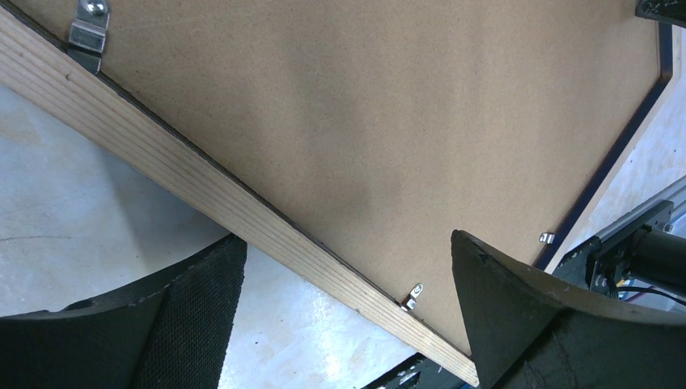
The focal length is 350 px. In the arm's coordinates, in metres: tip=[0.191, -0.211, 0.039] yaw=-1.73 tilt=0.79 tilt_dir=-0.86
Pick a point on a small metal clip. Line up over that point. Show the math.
Small metal clip: at (408, 303)
Where the gripper would land: (318, 220)
Gap right in the image ≈ 0.065 m
Gap up in the image ≈ -0.071 m
Image right, in the arm's axes = (cos(yaw), sin(yaw)) = (cos(-1.73), sin(-1.73)) = (-0.159, -0.987)
Image up, in the arm's axes = (-sin(yaw), cos(yaw)) = (0.987, -0.159)
Move = gap right · image right + gap up · image up = 0.065 · (-0.159, -0.987) + (-0.071) · (0.987, -0.159) = (-0.080, -0.053) m
Target = tip + move = (0.191, -0.211) + (-0.080, -0.053) = (0.111, -0.264) m
Distance to move = √((-0.080)² + (-0.053)²) = 0.096 m
Already lined up (within 0.02 m)? 0.096 ≥ 0.02, so no
